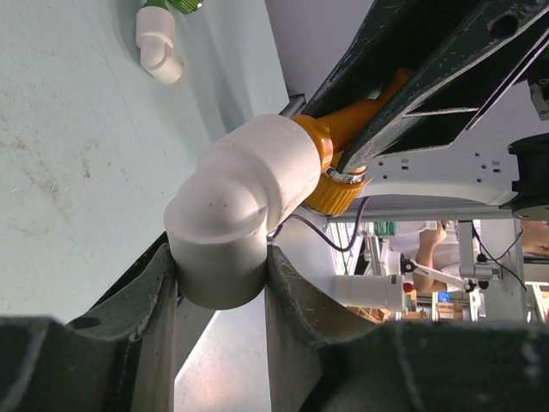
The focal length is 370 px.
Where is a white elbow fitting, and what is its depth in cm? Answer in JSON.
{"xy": [161, 62], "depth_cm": 35.9}
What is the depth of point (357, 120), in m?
0.16
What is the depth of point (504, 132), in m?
0.65
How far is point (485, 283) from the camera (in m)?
0.87
